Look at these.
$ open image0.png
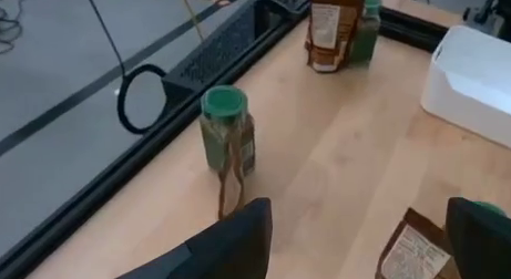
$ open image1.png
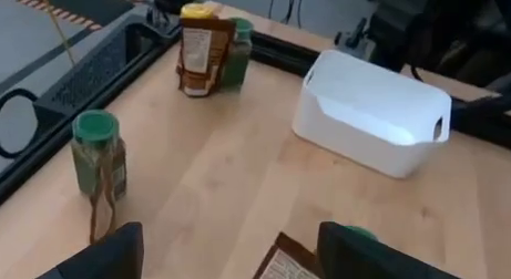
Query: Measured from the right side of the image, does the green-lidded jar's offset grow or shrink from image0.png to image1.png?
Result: grow
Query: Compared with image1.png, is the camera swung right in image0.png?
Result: no
